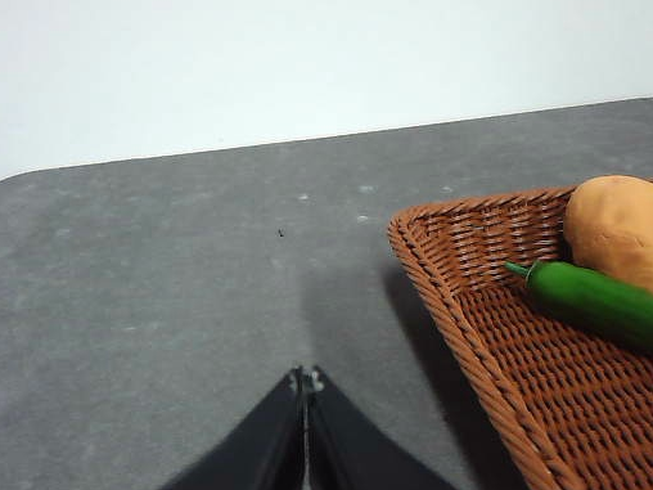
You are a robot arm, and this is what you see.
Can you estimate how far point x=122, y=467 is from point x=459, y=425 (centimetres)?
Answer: 17.4 centimetres.
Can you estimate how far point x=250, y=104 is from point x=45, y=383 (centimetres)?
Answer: 48.8 centimetres.
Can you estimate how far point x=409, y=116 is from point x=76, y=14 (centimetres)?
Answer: 42.8 centimetres.
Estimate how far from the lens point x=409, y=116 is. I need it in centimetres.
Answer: 80.0 centimetres.
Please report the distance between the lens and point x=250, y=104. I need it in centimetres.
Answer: 75.6 centimetres.
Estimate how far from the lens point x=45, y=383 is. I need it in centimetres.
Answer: 35.5 centimetres.
